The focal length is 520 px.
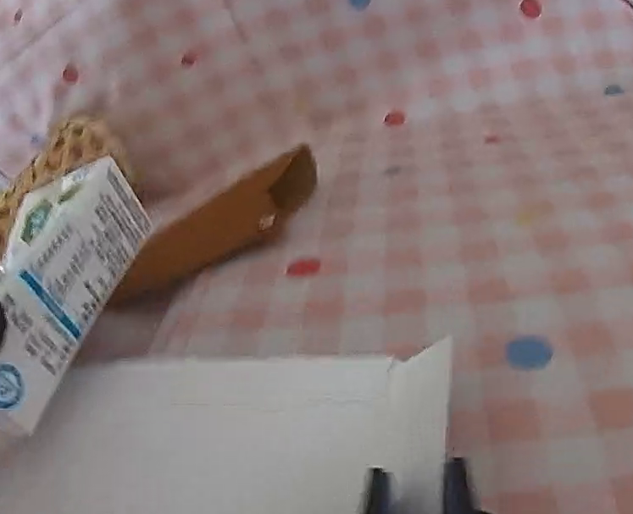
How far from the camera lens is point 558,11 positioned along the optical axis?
12.27 inches

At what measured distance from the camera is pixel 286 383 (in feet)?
0.536

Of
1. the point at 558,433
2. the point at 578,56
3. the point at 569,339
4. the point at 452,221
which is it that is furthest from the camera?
the point at 578,56

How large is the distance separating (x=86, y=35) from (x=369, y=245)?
0.284 meters

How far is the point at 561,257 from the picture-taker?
18.5 centimetres

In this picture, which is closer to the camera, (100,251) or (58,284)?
(58,284)

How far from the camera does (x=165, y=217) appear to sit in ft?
1.143

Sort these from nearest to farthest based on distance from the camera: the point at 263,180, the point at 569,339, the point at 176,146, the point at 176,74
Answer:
the point at 569,339 < the point at 263,180 < the point at 176,74 < the point at 176,146

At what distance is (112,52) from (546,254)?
32.8 cm

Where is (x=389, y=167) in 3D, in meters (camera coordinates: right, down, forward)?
(0.040, -0.051, 0.292)

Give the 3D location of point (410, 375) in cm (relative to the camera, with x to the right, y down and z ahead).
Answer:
(2.7, 3.5, 14.8)

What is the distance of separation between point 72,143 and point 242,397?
11.05 inches

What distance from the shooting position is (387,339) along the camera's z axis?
0.574ft

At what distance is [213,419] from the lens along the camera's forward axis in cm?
15.9

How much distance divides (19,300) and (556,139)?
0.276 metres

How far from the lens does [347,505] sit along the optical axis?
0.401 feet

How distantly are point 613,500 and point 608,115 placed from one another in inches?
10.29

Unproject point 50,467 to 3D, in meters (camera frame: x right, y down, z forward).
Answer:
(-0.104, 0.072, 0.167)

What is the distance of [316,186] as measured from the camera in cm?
28.4

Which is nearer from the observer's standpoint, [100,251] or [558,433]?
[558,433]

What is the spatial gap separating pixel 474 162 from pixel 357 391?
170 millimetres

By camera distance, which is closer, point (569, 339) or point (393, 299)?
point (569, 339)

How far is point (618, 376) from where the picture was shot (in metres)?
0.133
